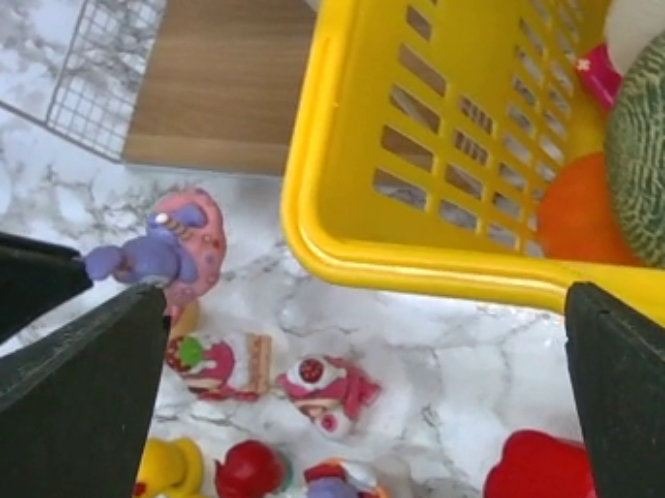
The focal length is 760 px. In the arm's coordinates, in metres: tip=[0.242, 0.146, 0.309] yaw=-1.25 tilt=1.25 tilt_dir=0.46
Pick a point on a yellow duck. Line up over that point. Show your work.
Yellow duck: at (169, 469)
Going straight down, the gripper lands at: (600, 413)
Error right in the image ≈ -0.252 m
Error up in the image ≈ -0.024 m
Image right, in the arm's axes = (cos(yaw), sin(yaw)) = (cos(-1.25), sin(-1.25)) = (0.315, -0.949)
Image up, in the arm's axes = (-sin(yaw), cos(yaw)) = (0.949, 0.315)
Move = error right * image right + error up * image up = -0.252 * (0.315, -0.949) + (-0.024) * (0.949, 0.315) = (-0.102, 0.232) m
New position = tip + move = (0.242, 0.146) + (-0.102, 0.232) = (0.140, 0.378) m
Length of the move = sqrt((-0.102)^2 + 0.232^2) = 0.253 m
Already lined up (within 0.02 m)? 0.253 >= 0.02, so no
